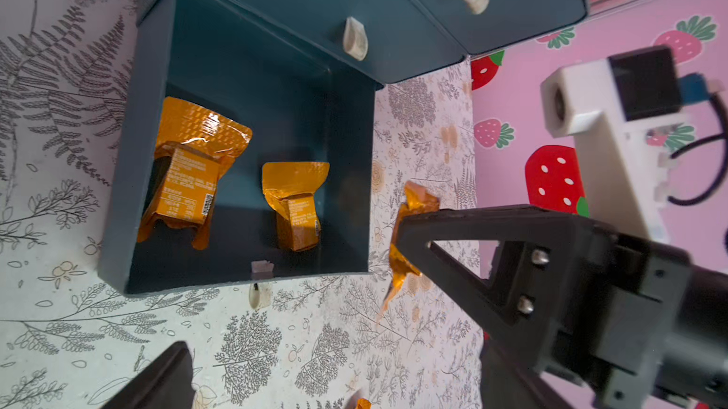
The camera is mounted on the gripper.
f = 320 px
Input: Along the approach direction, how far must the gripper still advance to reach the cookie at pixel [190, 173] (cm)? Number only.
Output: 11.9
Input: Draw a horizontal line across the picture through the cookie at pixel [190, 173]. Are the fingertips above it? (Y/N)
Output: N.
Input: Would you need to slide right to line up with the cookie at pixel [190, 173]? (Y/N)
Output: N.
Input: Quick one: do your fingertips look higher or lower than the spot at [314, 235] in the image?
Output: Lower.
